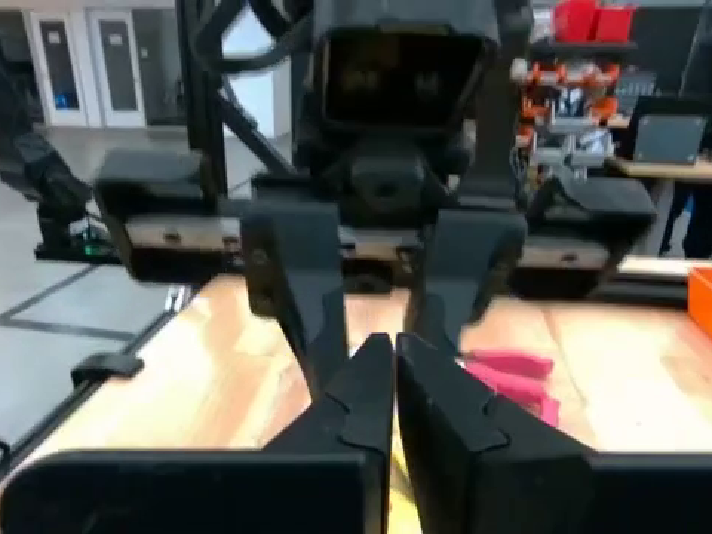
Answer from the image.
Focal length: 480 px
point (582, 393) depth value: 42 cm
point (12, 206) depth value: 384 cm
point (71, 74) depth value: 467 cm
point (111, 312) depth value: 230 cm
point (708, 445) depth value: 37 cm
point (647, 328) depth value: 53 cm
